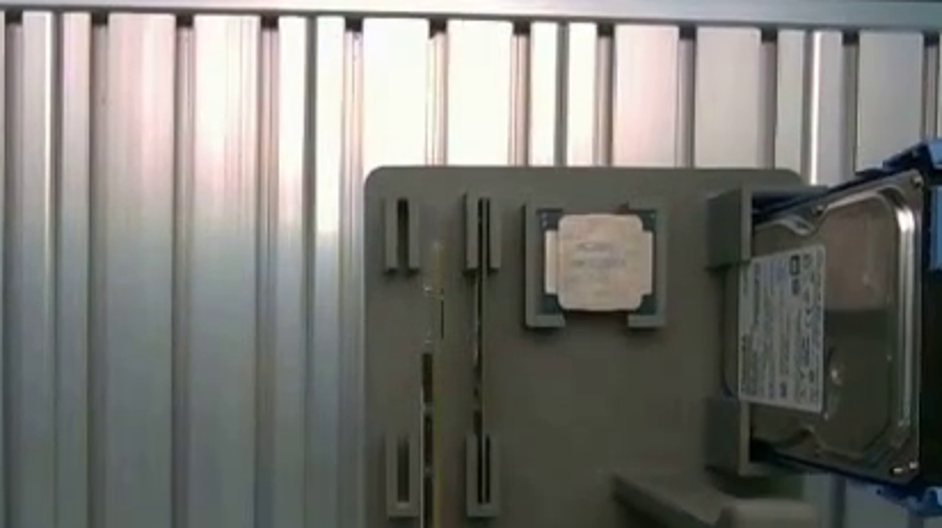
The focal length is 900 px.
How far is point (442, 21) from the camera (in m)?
0.428
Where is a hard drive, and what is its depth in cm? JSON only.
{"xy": [853, 312], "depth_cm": 30.8}
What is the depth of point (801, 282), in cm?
34.4
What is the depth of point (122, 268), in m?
0.425
